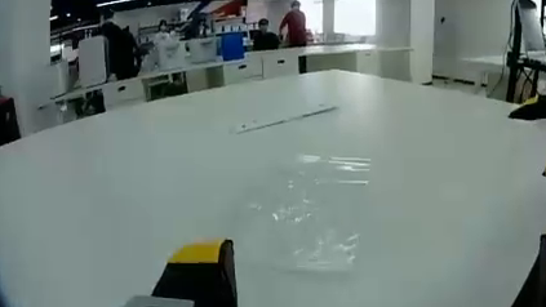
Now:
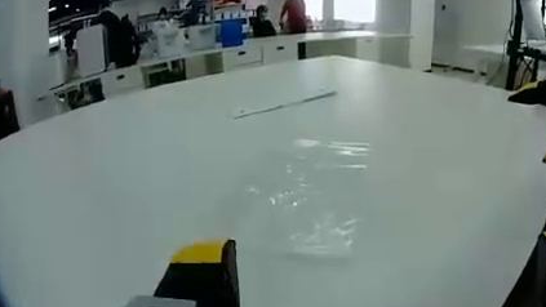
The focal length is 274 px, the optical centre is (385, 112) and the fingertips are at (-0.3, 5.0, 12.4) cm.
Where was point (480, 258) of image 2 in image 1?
[481, 273]
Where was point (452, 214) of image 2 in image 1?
[452, 230]
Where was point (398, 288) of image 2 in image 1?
[399, 302]
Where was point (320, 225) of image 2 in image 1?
[323, 240]
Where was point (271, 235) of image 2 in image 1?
[273, 251]
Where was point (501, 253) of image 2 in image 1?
[501, 267]
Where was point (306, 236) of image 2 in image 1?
[309, 252]
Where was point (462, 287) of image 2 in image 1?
[463, 301]
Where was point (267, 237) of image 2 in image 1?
[270, 253]
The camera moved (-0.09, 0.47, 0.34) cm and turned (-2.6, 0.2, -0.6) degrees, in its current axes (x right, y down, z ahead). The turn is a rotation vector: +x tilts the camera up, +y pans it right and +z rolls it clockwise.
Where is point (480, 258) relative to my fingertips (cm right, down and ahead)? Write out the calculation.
Match in image 1: (481, 273)
Lens distortion: too large to triangulate
Depth by eye ≈ 22.7 cm
Right of the camera ≈ 9.2 cm
Down from the camera ≈ 14.2 cm
From the fingertips = (right, down, depth) − fingertips = (9.2, 14.2, 22.7) − (-0.3, 5.0, 12.4) = (9.5, 9.2, 10.3) cm
If I closed now, would that point be between the fingertips? no
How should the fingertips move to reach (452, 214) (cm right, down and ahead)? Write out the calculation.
Match in image 1: (452, 230)
Lens distortion: too large to triangulate
Depth by eye ≈ 29.3 cm
Right of the camera ≈ 7.6 cm
Down from the camera ≈ 11.7 cm
From the fingertips = (right, down, depth) − fingertips = (7.6, 11.7, 29.3) − (-0.3, 5.0, 12.4) = (7.9, 6.7, 16.9) cm
If I closed now, would that point be between the fingertips? no
